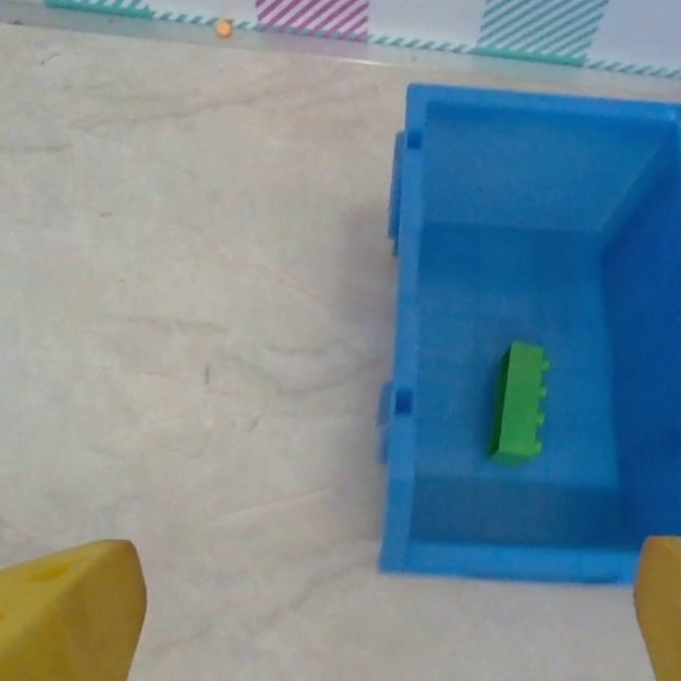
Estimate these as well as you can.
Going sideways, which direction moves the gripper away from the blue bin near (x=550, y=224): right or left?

left

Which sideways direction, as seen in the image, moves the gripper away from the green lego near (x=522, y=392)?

left

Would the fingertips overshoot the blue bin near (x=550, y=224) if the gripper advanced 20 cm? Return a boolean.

false

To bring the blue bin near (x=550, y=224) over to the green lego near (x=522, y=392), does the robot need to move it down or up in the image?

down

